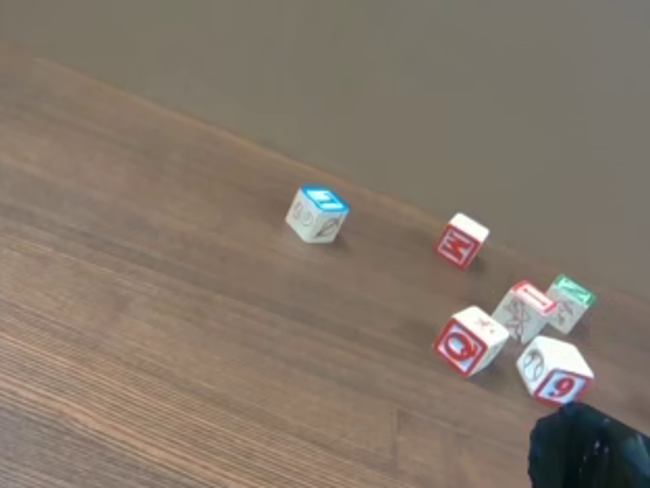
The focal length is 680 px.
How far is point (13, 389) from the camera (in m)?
0.30
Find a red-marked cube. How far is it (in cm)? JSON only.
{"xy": [462, 241], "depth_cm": 55.1}
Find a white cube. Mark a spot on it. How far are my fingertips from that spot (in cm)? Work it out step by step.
Where the fingertips would meet: at (221, 440), depth ≈ 9.5 cm
White cube: at (557, 370), depth ≈ 42.2 cm
Ahead = object depth - fingertip depth = 42.2 - 9.5 = 32.7 cm
Right of the fingertips ≈ 20.9 cm
Down from the fingertips ≈ 7.3 cm
Distance = sqrt(ahead^2 + right^2 + down^2) = sqrt(32.7^2 + 20.9^2 + 7.3^2) = 39.5 cm
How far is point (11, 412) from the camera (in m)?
0.29
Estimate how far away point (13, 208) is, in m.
0.42
